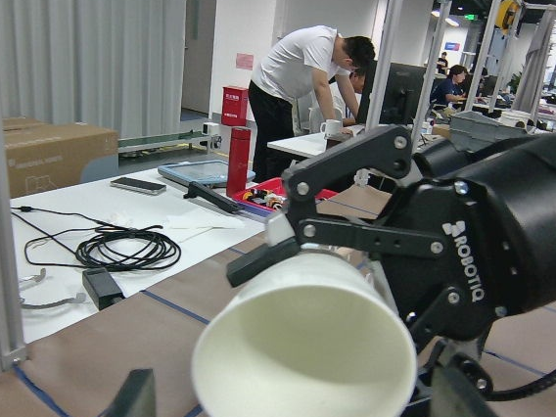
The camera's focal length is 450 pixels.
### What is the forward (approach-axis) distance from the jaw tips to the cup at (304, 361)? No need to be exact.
Roughly 7 cm.

